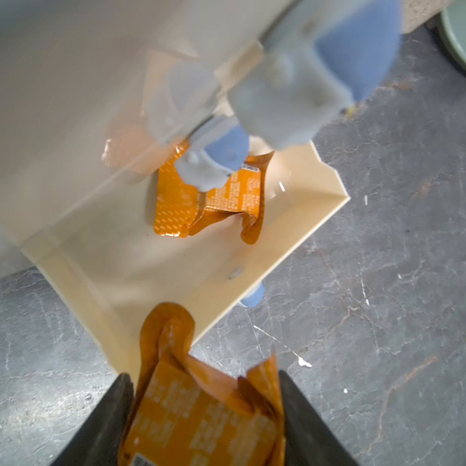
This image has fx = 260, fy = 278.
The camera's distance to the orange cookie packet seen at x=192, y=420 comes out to 7.3 centimetres.
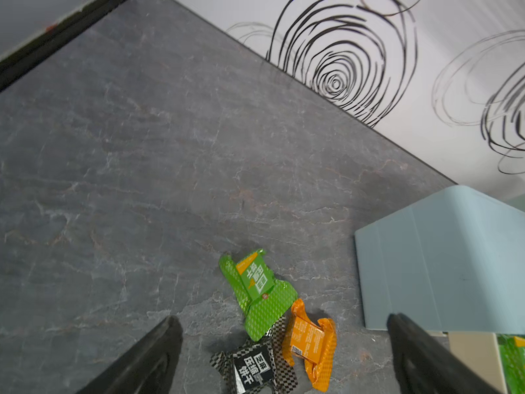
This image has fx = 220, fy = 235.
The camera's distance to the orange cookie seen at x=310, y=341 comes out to 24.5 centimetres.
